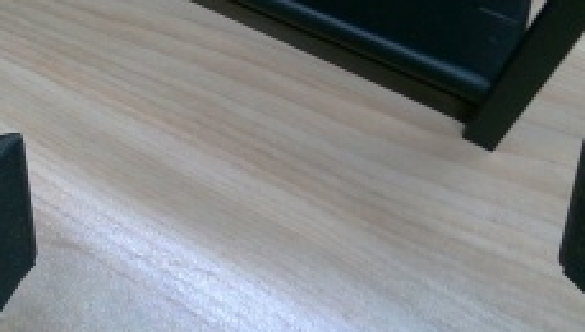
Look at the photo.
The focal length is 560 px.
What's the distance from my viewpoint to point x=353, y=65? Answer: About 24.3 centimetres.
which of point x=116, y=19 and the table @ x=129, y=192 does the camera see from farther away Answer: It would be point x=116, y=19.
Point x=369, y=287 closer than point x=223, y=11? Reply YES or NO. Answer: YES.
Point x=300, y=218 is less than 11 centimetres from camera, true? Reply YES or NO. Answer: NO.
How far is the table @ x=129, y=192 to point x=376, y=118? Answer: It comes to 10.2 centimetres.
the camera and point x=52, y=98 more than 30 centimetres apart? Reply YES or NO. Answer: NO.
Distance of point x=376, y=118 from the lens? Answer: Close to 22.5 centimetres.
